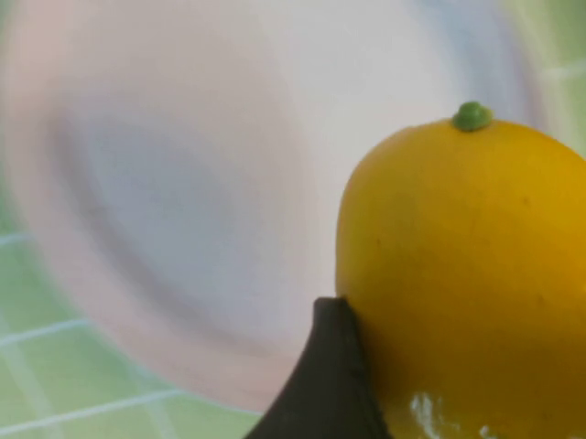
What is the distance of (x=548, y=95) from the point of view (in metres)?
0.196

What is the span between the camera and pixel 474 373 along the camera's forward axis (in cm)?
9.0

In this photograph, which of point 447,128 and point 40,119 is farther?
point 40,119

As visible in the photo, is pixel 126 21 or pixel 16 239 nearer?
pixel 126 21

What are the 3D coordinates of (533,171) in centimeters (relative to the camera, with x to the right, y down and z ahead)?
(4.1, -0.9, 9.3)

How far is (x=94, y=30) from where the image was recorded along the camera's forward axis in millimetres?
195

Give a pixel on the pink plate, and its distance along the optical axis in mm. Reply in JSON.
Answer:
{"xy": [183, 165], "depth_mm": 207}

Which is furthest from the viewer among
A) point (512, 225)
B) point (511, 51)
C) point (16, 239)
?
point (16, 239)

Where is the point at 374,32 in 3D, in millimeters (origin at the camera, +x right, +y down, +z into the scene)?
(29, -67, 191)

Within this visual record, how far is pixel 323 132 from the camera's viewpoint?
0.202 meters

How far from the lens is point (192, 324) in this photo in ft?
0.728

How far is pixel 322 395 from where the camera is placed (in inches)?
2.95

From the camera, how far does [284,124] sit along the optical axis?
7.95 inches

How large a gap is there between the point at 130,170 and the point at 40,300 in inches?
2.68

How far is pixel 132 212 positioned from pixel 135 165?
0.018 meters

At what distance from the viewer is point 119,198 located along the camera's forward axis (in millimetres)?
212

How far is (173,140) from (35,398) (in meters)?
0.129

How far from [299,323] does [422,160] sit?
0.134 metres
